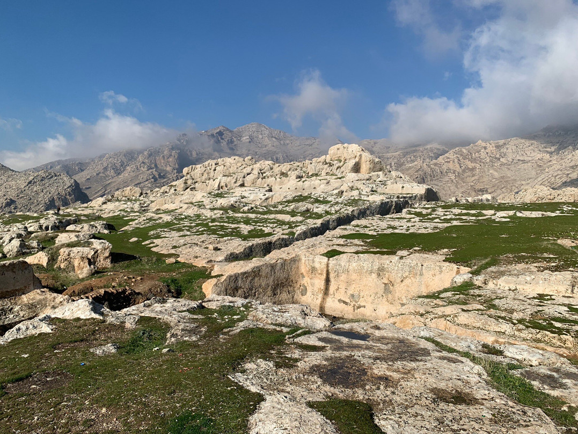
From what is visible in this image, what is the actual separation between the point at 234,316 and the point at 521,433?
1386 centimetres

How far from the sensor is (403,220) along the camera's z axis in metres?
49.9

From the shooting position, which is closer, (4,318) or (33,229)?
(4,318)

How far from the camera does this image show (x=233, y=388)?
888cm

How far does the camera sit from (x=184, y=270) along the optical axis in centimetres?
3017

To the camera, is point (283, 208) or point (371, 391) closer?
point (371, 391)

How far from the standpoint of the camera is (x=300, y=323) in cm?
1657

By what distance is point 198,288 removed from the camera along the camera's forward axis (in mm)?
25970

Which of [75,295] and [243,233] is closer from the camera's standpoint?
[75,295]

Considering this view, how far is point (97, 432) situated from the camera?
689cm

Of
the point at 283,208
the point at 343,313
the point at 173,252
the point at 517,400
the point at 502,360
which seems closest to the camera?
the point at 517,400

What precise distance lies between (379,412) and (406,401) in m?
1.18

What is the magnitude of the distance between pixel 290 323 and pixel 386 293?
572 inches

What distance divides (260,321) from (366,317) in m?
15.0

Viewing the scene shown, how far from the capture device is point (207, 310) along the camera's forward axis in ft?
61.3

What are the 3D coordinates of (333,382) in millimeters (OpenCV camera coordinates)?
(1455, 5400, 9612)

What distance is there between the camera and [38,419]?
7.39 m

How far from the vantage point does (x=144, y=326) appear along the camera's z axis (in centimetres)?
1537

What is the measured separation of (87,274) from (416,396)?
30429mm

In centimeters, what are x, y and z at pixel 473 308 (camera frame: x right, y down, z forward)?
(1089, 540, 1742)

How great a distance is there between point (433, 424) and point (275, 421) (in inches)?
160

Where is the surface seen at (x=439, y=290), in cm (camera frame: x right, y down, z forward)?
(1147, 562, 2249)

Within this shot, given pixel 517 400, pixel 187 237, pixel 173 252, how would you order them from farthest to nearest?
pixel 187 237 > pixel 173 252 > pixel 517 400
